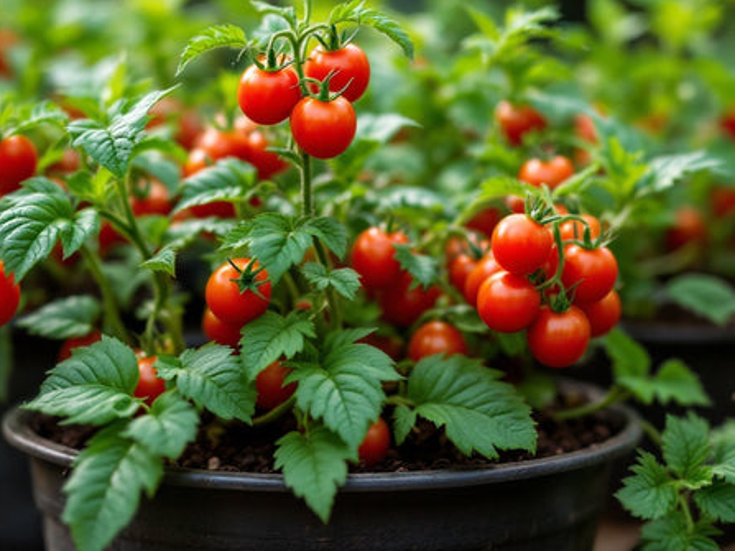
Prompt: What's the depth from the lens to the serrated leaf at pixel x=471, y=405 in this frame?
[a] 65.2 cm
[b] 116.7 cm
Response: [a] 65.2 cm

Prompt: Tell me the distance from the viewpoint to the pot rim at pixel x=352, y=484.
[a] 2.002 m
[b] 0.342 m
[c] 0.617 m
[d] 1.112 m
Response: [c] 0.617 m

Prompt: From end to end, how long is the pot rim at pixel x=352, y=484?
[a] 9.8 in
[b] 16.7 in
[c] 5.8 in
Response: [a] 9.8 in

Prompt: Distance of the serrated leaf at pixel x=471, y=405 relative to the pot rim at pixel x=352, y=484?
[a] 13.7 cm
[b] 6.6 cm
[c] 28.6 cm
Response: [b] 6.6 cm

